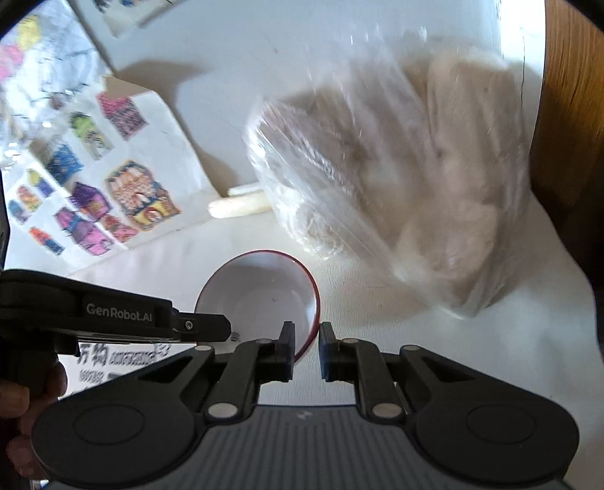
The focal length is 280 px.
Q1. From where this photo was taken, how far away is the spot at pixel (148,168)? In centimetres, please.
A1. 26.4 cm.

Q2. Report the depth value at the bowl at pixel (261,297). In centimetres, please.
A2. 17.6 cm.

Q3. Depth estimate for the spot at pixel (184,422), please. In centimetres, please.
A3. 4.8 cm.

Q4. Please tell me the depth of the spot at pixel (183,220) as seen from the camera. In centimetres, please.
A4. 32.6 cm.

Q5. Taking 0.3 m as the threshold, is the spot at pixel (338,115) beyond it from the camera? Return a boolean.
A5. False

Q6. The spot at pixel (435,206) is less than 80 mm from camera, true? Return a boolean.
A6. False

